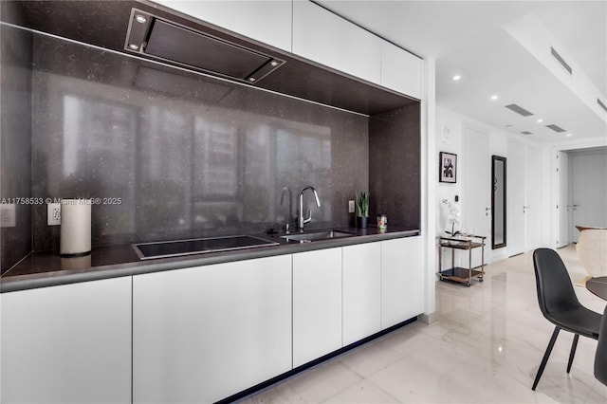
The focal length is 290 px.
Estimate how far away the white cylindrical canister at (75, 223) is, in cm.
139.9
